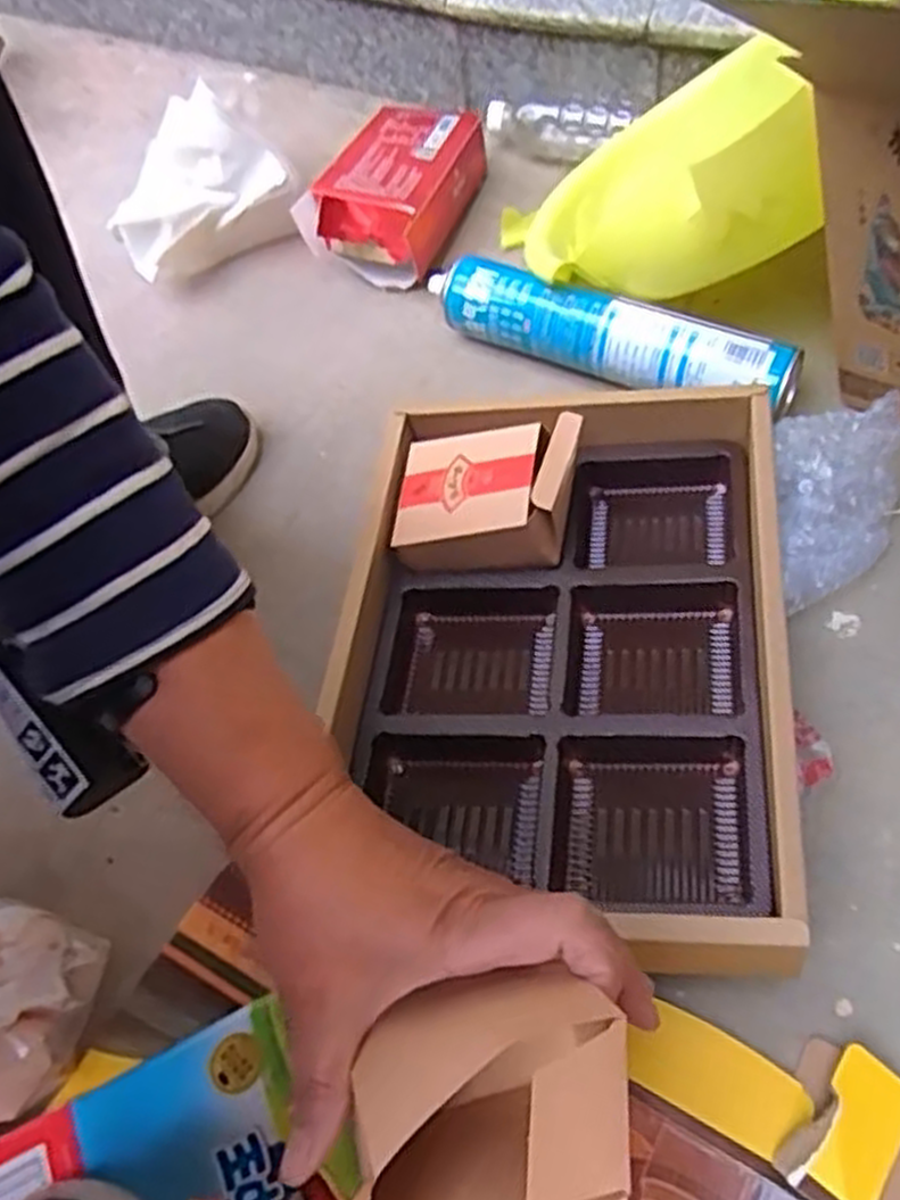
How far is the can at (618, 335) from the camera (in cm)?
73.1
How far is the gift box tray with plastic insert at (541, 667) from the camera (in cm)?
56.3
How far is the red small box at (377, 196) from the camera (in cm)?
83.7
